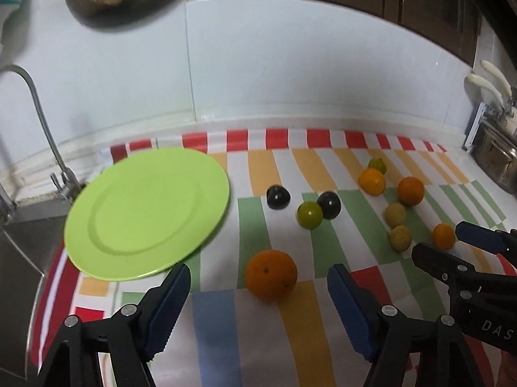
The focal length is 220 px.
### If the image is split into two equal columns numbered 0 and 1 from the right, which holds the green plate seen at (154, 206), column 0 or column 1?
Column 1.

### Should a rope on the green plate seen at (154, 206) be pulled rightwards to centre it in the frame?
Yes.

